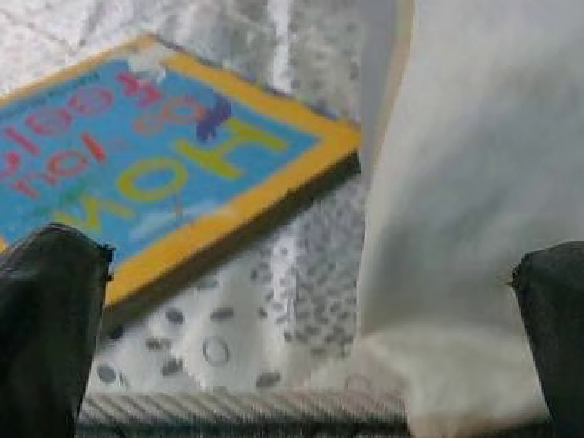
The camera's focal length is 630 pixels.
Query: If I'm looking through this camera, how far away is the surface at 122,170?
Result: 28.5cm
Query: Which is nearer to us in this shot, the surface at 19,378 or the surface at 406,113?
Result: the surface at 19,378
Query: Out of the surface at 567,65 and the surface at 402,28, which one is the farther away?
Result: the surface at 402,28
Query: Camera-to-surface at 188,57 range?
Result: 37.1cm
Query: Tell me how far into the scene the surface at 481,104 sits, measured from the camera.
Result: 15.8cm
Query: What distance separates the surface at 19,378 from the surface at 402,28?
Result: 15.4cm
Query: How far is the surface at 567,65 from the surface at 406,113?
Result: 4.3cm
